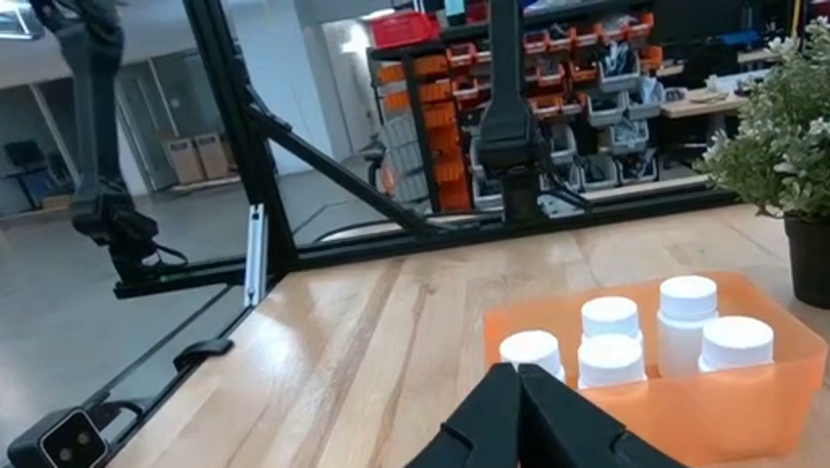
If the image centre were the origin and the x-axis pointed left, would the basket @ x=727, y=415's x value be negative or positive?
negative
If the image were cropped to keep only x >= width / 2, would the part of the basket @ x=727, y=415 be cut out?
no
